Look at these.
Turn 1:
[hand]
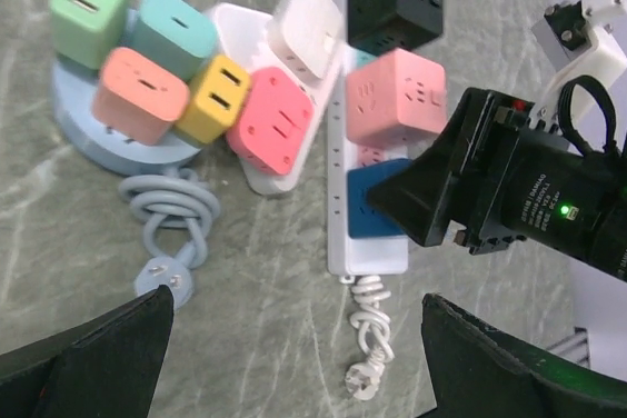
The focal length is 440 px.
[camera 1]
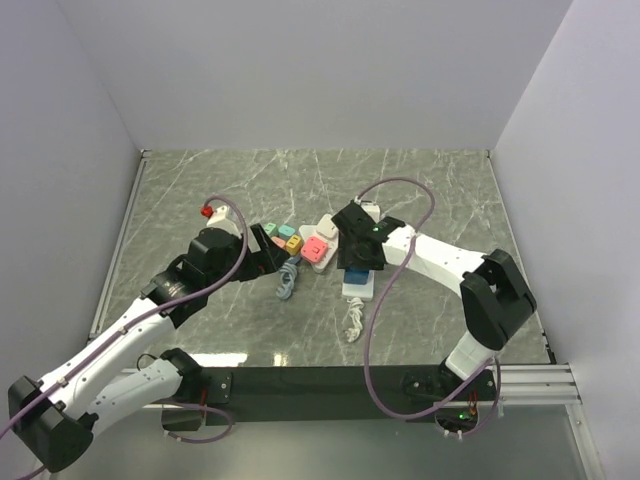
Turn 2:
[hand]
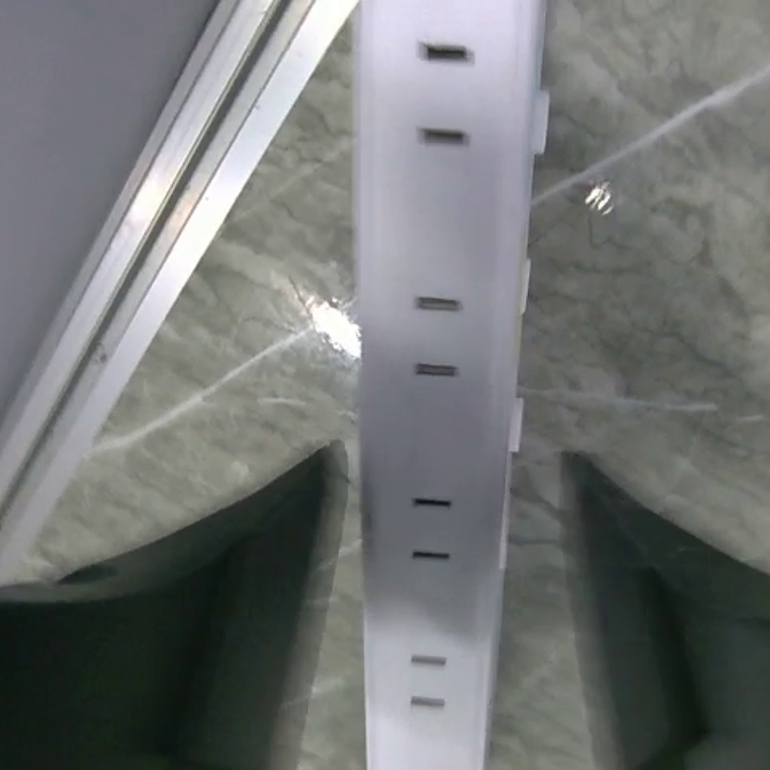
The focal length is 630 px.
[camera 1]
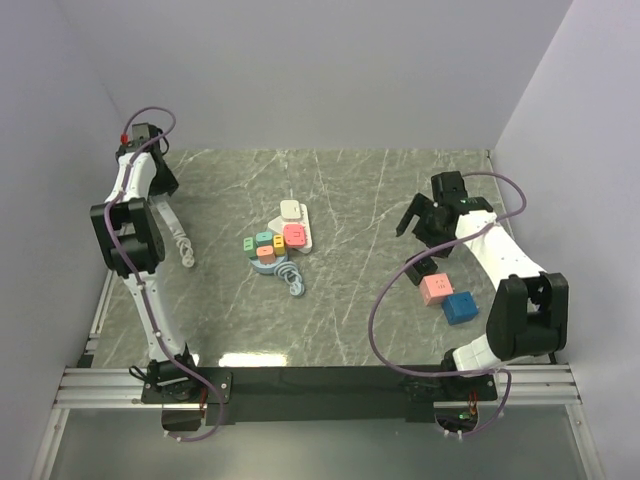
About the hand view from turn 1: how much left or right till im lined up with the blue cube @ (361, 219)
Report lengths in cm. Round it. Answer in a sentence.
The arm's lateral step to align the jaws with the blue cube @ (361, 219) is 4 cm right.
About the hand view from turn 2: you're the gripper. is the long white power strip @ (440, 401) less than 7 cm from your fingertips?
yes
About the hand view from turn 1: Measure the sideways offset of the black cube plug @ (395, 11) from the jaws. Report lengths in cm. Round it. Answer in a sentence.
The side offset from the fingertips to the black cube plug @ (395, 11) works out to 7 cm right.
